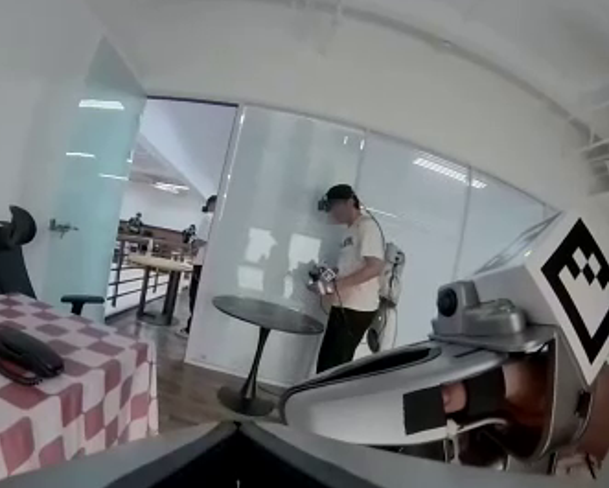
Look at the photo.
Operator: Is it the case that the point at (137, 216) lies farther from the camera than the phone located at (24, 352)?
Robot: yep
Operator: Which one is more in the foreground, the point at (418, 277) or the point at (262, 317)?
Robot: The point at (262, 317) is nearer.
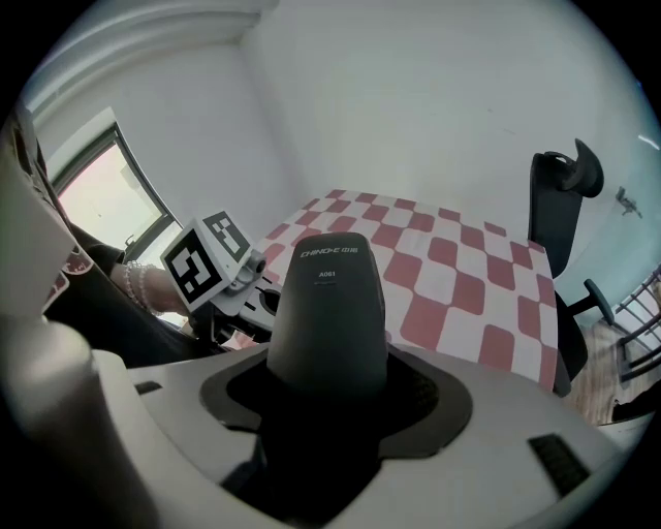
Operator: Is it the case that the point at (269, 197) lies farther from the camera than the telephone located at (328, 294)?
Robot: yep
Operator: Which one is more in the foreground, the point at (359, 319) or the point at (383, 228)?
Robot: The point at (359, 319) is nearer.
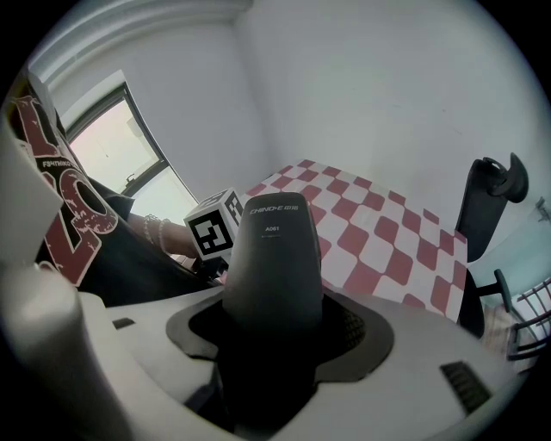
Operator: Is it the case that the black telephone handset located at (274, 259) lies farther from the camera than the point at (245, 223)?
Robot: nope
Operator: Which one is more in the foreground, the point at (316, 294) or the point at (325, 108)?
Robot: The point at (316, 294) is nearer.
